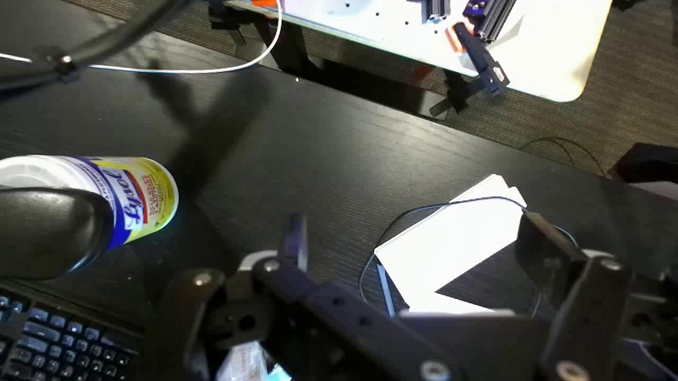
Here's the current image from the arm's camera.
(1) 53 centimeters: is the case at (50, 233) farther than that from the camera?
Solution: No.
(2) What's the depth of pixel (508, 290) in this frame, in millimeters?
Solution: 569 millimeters.
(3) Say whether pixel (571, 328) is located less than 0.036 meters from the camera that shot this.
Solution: No.
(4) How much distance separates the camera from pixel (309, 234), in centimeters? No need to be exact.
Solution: 56 centimeters.
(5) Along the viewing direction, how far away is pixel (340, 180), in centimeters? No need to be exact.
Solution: 55 centimeters.
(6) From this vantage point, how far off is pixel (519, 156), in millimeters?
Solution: 556 millimeters.
